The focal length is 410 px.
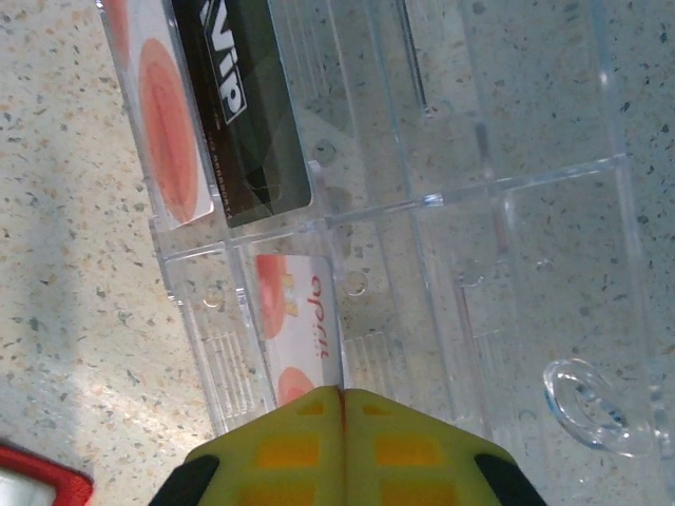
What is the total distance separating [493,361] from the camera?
0.559 feet

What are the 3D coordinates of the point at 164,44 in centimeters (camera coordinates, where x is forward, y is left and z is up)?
(10.8, 4.6, 5.6)

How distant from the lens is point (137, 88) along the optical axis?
0.463 feet

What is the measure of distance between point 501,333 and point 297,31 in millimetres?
143

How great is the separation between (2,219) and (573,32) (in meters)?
0.229

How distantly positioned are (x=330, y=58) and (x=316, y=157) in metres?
0.037

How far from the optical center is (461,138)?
0.530 ft

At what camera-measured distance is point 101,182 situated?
0.150 metres

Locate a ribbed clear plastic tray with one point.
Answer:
(506,211)

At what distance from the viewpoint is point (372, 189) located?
16.0 centimetres

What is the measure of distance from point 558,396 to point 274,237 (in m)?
0.137

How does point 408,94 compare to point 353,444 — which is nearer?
point 353,444

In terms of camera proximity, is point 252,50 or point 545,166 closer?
point 252,50

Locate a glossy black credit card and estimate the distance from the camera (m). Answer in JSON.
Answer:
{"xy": [242, 104], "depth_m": 0.100}

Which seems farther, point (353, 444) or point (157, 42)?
point (157, 42)

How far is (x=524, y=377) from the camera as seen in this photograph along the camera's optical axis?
172 millimetres

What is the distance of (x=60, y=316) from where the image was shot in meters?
0.152

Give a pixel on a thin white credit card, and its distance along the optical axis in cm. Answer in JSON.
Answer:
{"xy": [301, 316], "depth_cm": 10.9}

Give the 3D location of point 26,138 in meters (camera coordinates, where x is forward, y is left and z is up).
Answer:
(0.146, 0.112, 0.043)

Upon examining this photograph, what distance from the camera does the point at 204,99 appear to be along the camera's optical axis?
11.4 centimetres
